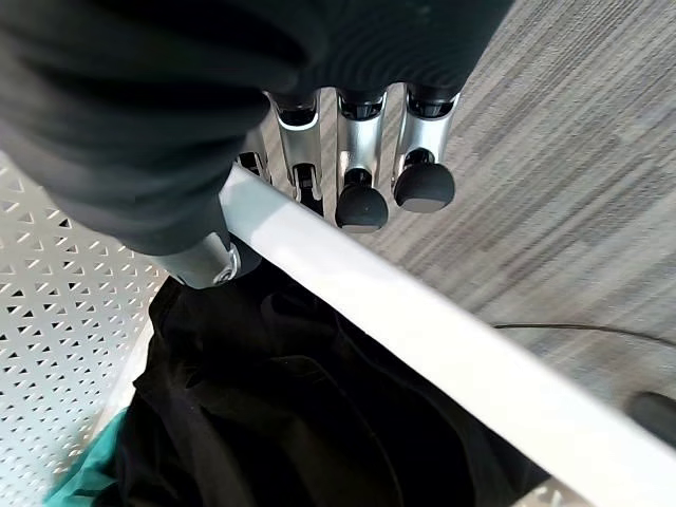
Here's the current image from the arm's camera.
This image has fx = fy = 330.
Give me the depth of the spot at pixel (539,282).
Roughly 63.9 cm
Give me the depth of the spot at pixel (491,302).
Roughly 68.8 cm
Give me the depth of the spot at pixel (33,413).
Roughly 28.6 cm
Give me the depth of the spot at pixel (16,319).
Roughly 23.6 cm
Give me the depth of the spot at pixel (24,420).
Roughly 28.3 cm
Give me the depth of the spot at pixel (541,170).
Roughly 63.4 cm
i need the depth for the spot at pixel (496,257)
Roughly 68.3 cm
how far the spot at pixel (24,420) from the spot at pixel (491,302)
Roughly 73.0 cm
